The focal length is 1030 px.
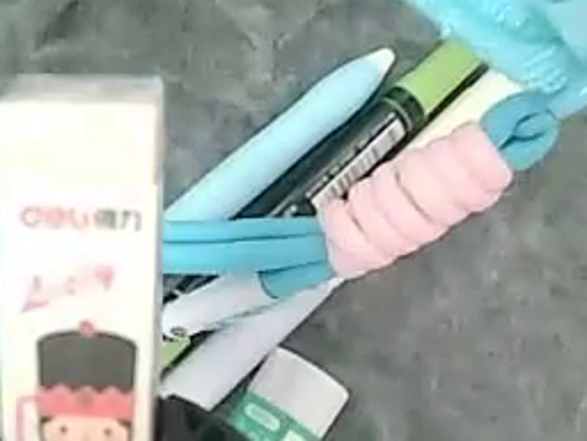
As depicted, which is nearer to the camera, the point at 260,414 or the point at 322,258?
the point at 322,258

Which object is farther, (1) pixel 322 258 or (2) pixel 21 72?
(2) pixel 21 72

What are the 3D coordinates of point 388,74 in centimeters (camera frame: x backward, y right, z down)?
(-24.9, 2.2, -3.4)

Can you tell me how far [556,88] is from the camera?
0.163 meters

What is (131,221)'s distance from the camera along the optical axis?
0.101m

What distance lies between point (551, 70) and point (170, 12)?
101mm

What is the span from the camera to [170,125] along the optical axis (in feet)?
0.763

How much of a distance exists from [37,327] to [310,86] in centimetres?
14.8

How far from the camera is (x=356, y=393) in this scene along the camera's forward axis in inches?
9.57

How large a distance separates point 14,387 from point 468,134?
93 mm

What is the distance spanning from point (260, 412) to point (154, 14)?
0.092m

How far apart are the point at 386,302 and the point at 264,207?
0.126 ft

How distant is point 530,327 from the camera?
0.257 meters

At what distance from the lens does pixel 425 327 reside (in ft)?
0.817

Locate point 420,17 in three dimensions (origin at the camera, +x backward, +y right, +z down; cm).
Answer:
(-25.2, 2.9, -4.8)

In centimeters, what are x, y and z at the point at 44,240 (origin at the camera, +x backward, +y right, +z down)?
(-10.1, -2.5, 0.2)

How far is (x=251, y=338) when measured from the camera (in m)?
0.226

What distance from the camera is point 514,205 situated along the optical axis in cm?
25.8

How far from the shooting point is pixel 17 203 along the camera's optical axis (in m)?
0.100

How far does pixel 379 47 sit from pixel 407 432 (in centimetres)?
9.0

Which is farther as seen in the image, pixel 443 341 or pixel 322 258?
pixel 443 341
